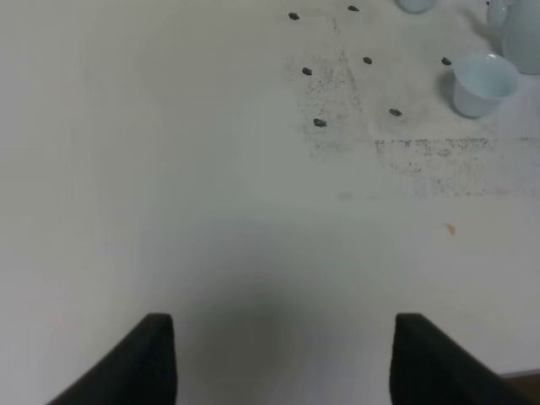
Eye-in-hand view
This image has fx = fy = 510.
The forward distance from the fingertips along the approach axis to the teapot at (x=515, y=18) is 386 mm.
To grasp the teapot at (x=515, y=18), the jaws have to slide right.
